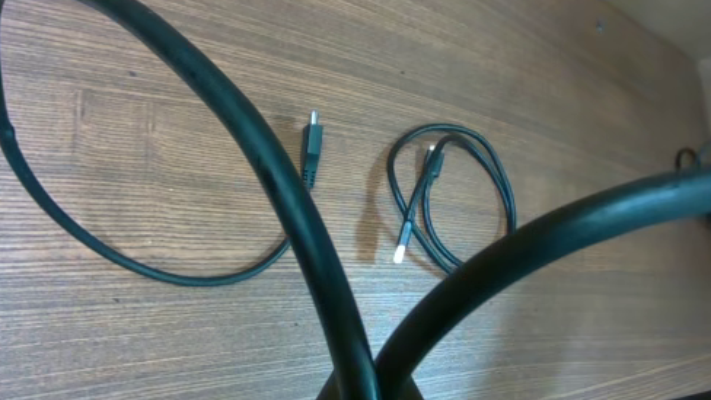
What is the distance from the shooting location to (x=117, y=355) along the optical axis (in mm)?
246

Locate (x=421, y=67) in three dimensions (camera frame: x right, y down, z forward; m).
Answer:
(0.059, -0.117, 0.422)

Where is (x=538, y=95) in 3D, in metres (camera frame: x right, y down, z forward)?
(0.203, -0.116, 0.518)

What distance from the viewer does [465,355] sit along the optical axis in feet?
1.245

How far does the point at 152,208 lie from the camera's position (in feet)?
0.892

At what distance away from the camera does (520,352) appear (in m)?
0.417

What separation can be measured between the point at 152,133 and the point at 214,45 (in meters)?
0.075

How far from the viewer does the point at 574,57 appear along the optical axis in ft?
1.909

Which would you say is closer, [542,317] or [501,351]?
[501,351]

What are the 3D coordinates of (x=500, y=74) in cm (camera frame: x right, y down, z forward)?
(15.0, -12.9, 48.7)

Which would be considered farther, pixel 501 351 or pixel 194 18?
pixel 501 351

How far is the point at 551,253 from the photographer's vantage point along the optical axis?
0.063 meters

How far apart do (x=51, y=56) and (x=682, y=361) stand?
73.1cm

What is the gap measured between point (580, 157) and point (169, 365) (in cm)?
48.4

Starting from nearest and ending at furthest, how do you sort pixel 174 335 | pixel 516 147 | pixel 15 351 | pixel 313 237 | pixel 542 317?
pixel 313 237 < pixel 15 351 < pixel 174 335 < pixel 542 317 < pixel 516 147

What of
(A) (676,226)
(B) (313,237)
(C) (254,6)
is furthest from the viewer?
(A) (676,226)

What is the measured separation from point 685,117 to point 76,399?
2.917 ft

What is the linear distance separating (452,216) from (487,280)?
0.345 m

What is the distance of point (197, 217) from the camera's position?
0.285m

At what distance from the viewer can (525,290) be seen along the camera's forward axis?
0.438 m

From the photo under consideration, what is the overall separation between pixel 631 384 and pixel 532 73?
1.209 ft

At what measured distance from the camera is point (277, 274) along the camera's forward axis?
30.5 cm

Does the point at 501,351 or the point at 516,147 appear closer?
the point at 501,351
